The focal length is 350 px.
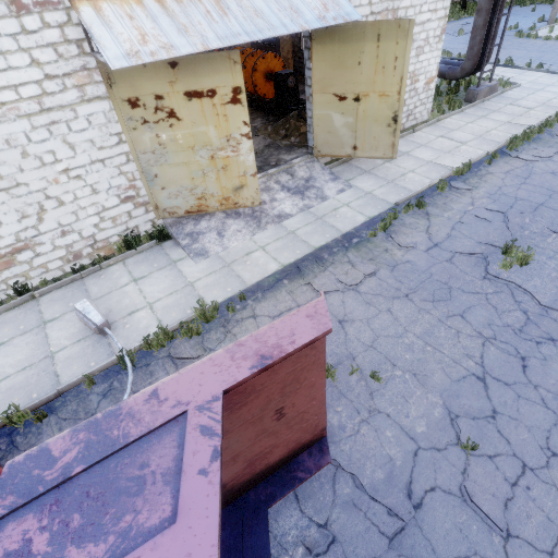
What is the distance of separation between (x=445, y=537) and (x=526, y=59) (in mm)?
26190

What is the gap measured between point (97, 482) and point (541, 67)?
84.1ft

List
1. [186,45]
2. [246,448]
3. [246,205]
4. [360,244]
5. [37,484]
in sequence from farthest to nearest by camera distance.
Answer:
[246,205], [360,244], [186,45], [246,448], [37,484]

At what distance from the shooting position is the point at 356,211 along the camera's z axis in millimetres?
9802

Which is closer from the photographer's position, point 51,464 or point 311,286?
point 51,464

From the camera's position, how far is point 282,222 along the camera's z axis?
32.0ft

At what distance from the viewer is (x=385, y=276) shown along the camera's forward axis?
25.8 ft

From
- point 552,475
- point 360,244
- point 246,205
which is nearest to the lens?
point 552,475

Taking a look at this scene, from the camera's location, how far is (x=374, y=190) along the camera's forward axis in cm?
1057

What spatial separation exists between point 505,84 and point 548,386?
16882 mm

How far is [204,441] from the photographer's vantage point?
98.0 inches

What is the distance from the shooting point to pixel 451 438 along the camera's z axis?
5.26m

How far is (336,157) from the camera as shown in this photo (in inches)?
453

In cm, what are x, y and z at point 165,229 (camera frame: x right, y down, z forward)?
(-312, -139, 966)

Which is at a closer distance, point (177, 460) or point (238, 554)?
point (177, 460)

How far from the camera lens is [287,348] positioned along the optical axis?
9.72 feet

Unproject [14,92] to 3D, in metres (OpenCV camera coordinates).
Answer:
(-4.98, -3.54, 6.56)

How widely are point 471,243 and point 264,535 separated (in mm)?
7341

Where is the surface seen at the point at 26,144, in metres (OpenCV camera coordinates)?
(-5.10, -2.75, 7.11)

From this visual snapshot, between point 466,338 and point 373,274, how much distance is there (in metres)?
2.34

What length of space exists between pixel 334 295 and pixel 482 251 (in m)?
3.74

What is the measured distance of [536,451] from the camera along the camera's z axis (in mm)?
5050
